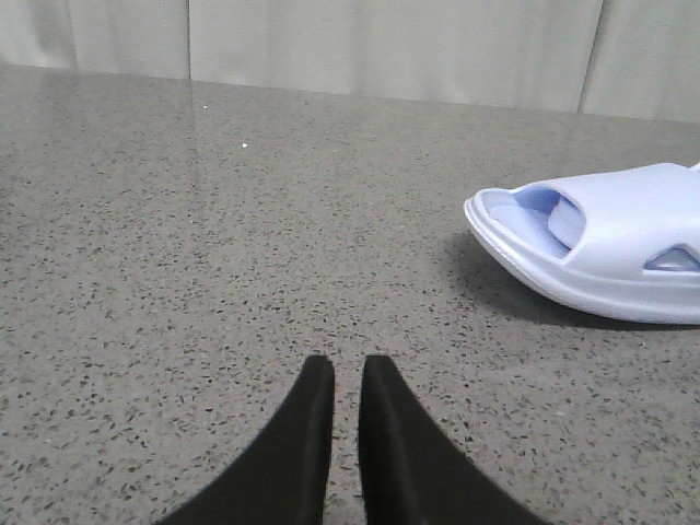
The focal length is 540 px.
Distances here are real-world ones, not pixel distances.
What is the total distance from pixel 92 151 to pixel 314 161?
16.1 centimetres

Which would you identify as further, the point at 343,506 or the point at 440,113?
the point at 440,113

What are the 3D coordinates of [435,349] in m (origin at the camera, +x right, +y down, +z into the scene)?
(0.037, 0.047, 0.234)

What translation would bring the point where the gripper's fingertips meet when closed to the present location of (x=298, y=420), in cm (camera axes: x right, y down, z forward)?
(-0.8, -0.5, -3.2)

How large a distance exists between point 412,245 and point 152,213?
15.4 cm

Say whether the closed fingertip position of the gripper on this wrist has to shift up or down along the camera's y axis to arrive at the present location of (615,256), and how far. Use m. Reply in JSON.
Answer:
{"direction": "up", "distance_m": 0.026}

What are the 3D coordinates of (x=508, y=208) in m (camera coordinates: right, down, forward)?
(0.088, -0.018, 0.302)

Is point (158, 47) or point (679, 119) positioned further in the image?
point (679, 119)

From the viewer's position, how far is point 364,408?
0.100m

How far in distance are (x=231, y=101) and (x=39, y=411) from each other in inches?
15.91

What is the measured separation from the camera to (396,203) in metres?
0.361

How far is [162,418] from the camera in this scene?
0.189 m

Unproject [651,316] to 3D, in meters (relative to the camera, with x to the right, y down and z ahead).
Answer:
(0.139, 0.035, 0.252)

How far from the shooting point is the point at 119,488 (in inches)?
6.51

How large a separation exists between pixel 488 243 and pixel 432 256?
57mm

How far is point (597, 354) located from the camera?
0.241m

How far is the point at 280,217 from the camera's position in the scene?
330mm

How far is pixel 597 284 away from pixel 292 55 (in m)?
0.437

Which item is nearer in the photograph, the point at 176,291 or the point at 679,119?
the point at 176,291

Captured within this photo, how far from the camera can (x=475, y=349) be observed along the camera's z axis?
9.30 inches

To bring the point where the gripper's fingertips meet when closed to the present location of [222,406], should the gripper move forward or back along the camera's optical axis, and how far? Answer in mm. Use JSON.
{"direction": "forward", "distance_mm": 80}

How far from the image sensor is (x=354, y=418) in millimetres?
197

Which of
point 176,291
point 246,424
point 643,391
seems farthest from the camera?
point 176,291

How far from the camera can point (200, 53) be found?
1.889 feet

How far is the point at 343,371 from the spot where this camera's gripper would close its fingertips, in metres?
0.102

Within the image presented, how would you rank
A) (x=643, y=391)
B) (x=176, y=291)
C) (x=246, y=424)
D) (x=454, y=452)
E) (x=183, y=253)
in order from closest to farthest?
(x=454, y=452) < (x=246, y=424) < (x=643, y=391) < (x=176, y=291) < (x=183, y=253)

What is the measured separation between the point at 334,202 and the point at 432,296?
11.3 cm
